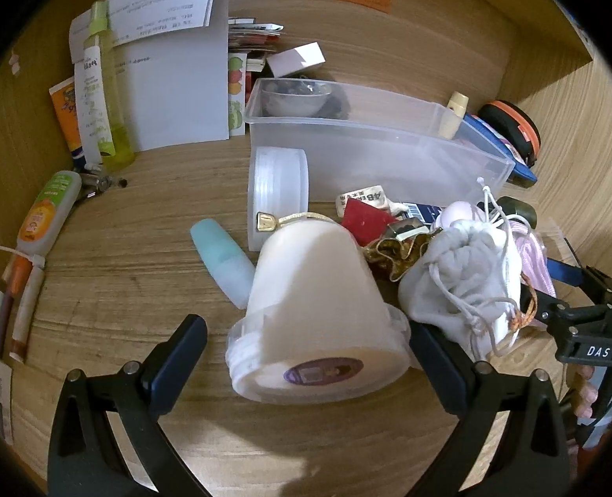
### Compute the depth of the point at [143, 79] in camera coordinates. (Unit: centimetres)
The depth is 17.4 centimetres.

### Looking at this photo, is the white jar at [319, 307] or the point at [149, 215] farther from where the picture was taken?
I'd go with the point at [149, 215].

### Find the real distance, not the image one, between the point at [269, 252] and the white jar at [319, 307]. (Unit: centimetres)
I get 4.0 centimetres.

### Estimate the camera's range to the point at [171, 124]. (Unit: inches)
9.1 inches or so.

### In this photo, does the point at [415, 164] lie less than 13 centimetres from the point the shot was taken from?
no

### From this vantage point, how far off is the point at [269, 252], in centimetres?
Estimated at 10.4 centimetres.

